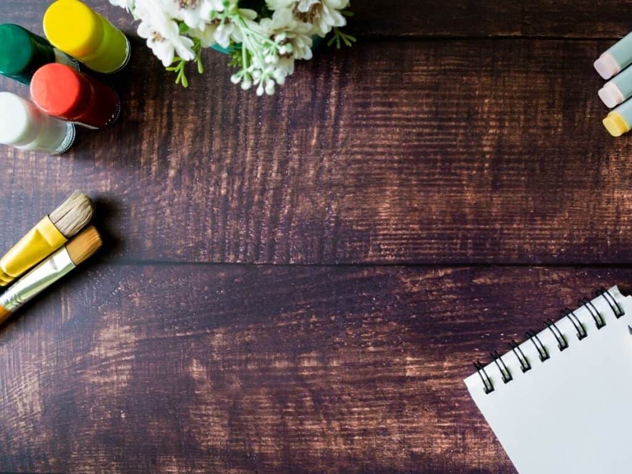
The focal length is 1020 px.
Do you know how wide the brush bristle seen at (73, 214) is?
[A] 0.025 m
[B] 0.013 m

B

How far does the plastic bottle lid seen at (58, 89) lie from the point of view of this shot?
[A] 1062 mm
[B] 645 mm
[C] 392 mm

C

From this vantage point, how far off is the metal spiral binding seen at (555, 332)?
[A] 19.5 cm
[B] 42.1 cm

B

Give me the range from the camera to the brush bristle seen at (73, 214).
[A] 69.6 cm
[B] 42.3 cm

B

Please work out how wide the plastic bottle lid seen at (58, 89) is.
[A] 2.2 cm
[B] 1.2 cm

A

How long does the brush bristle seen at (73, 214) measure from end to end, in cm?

1.8 cm

